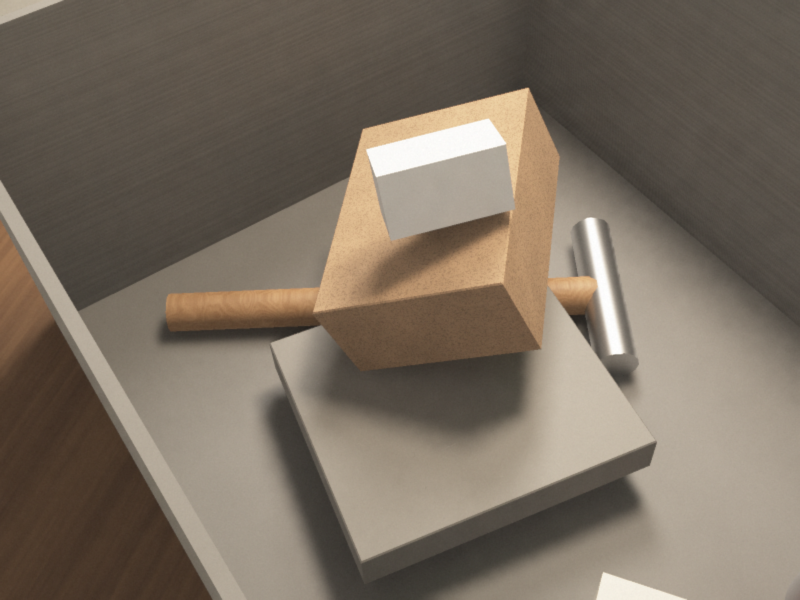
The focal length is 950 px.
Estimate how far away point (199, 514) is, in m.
0.543
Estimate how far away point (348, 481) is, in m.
0.502
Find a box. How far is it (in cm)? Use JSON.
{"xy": [448, 268], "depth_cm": 48.2}
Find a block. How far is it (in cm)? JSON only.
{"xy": [442, 179], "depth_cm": 46.2}
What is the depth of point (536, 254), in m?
0.514
